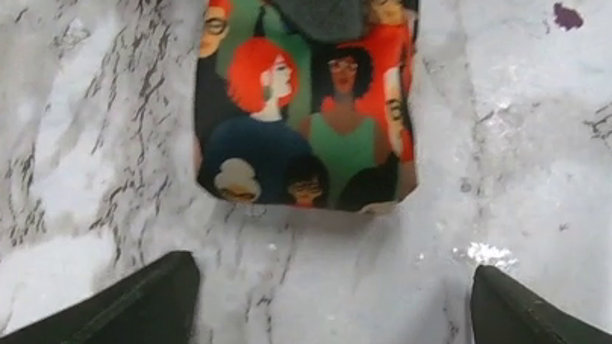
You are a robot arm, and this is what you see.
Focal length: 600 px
end effector tip to the printed fabric @ (303, 123) distance (centimetres): 4
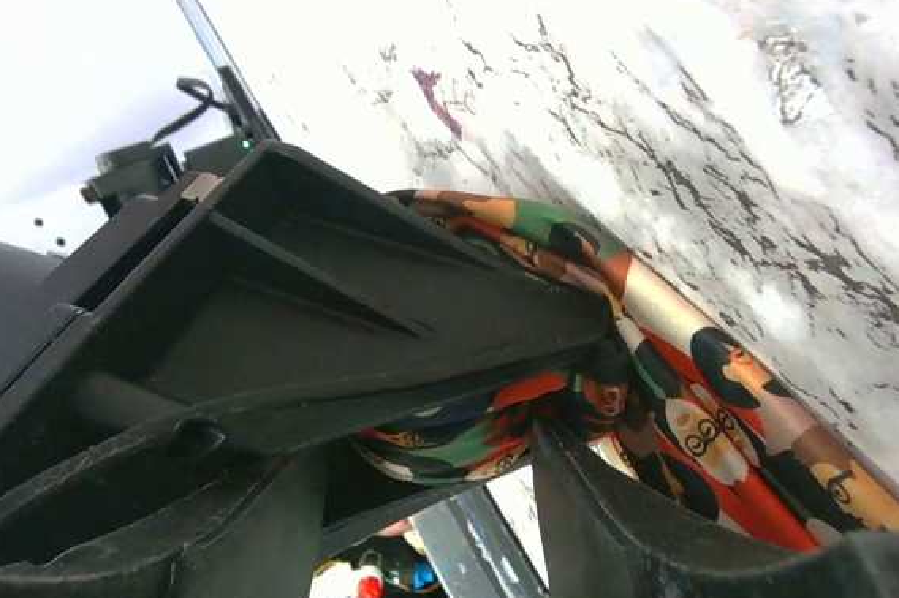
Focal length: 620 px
end effector tip to the cloth @ (679, 407) distance (centimetres): 6
